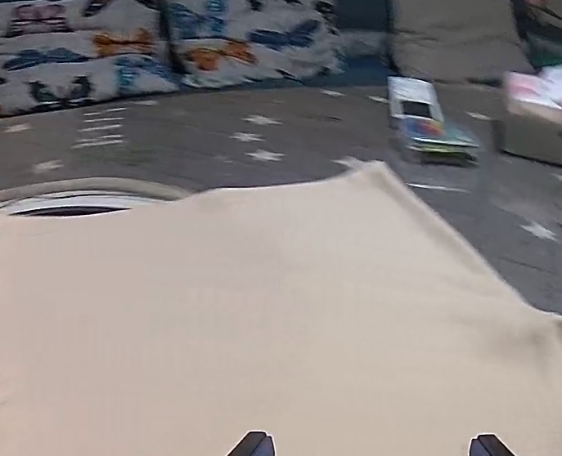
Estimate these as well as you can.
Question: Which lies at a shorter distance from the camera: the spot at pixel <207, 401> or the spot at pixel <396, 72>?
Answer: the spot at pixel <207, 401>

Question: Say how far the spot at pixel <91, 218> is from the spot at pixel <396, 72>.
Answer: approximately 201.1 cm

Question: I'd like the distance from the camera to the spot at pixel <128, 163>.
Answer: approximately 46.7 cm

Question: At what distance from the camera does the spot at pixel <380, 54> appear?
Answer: approximately 229.6 cm

